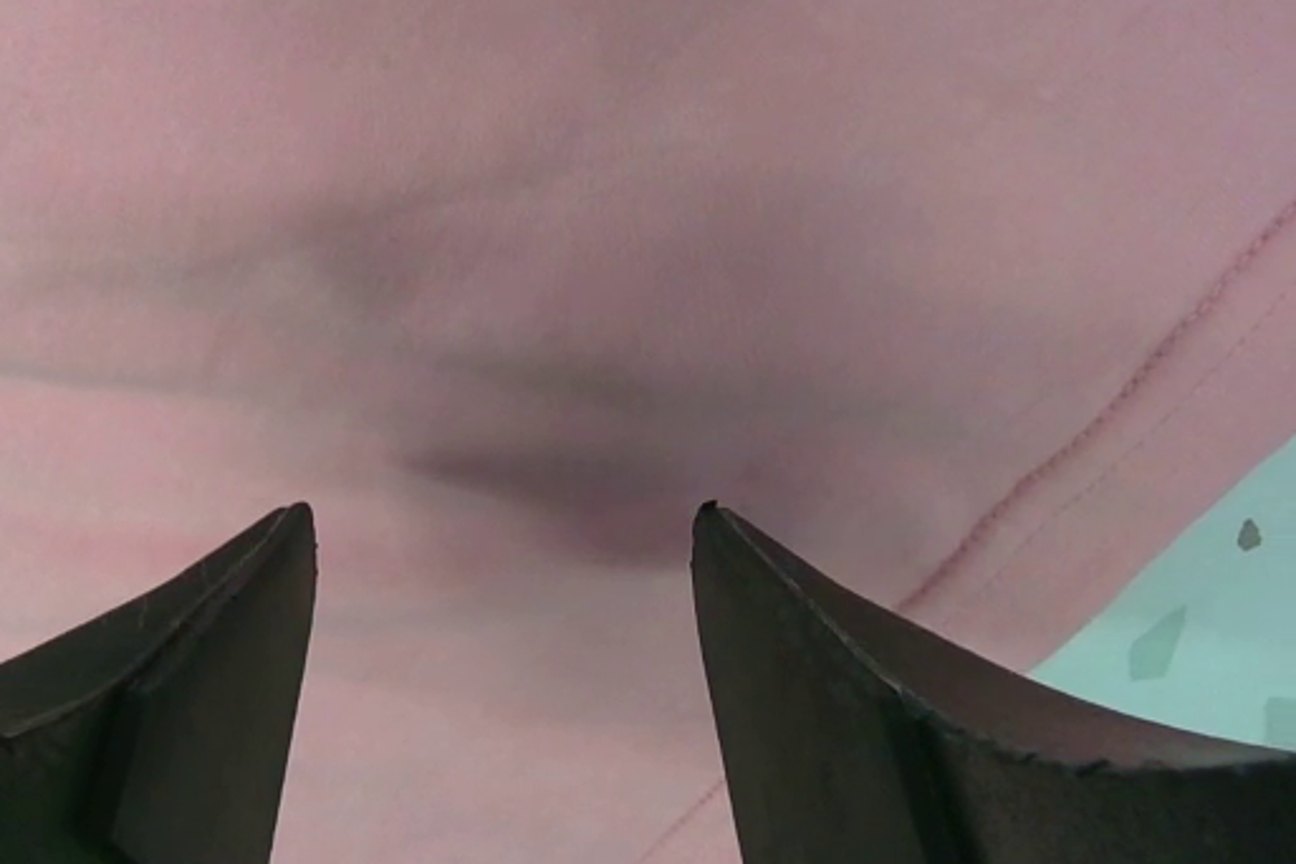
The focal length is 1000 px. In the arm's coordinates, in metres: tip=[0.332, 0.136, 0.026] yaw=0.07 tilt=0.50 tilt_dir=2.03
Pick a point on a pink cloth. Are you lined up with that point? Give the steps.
Pink cloth: pixel (504, 180)
Spot straight below the gripper: (524, 475)
Offset right in the image ≈ -0.004 m
Offset up in the image ≈ 0.049 m
Image right, in the arm's axes = (cos(yaw), sin(yaw)) = (cos(0.07), sin(0.07)) = (0.998, 0.070)
Image up, in the arm's axes = (-sin(yaw), cos(yaw)) = (-0.070, 0.998)
Move = offset right × image right + offset up × image up = -0.004 × (0.998, 0.070) + 0.049 × (-0.070, 0.998) = (-0.007, 0.049) m
Target = tip + move = (0.332, 0.136) + (-0.007, 0.049) = (0.325, 0.185) m
Distance to move = √((-0.007)² + 0.049²) = 0.049 m
Lined up (within 0.02 m)? 0.049 ≥ 0.02, so no
